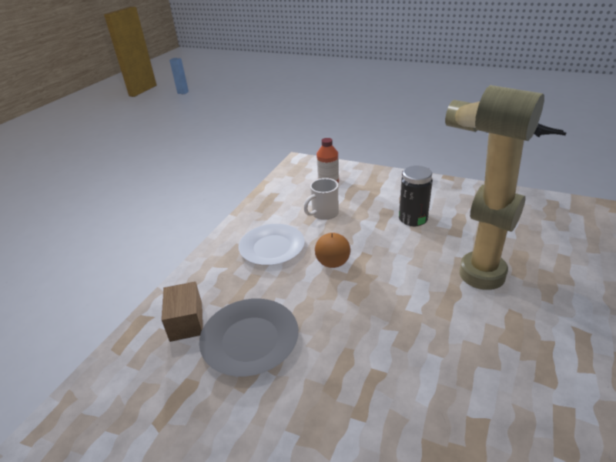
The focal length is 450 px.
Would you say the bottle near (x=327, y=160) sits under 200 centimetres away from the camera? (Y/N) Y
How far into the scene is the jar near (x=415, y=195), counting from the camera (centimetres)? 102.2 centimetres
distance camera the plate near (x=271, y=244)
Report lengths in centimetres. 105.2 centimetres
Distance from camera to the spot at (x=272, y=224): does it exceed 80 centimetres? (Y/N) Y
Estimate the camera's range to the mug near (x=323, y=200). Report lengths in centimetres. 109.1 centimetres
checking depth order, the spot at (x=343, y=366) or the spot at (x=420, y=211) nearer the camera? the spot at (x=343, y=366)
